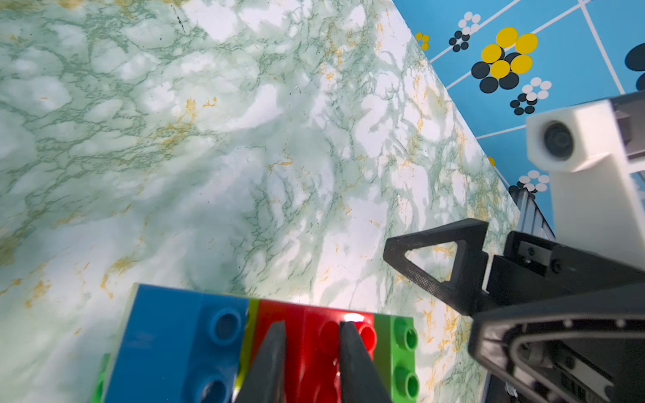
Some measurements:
What's the depth to the spot at pixel 422,398, in centimetres?
Answer:
30.1 cm
What's the depth to the spot at pixel 252,210, in centimetres?
Answer:
22.9 cm
What's the depth to the spot at pixel 361,64, in centimetres?
Answer:
34.8 cm
What's the depth to the spot at pixel 483,214, in centimetres?
Answer:
44.6 cm
What's the depth to the spot at pixel 419,363, in centimetres?
Answer:
30.9 cm
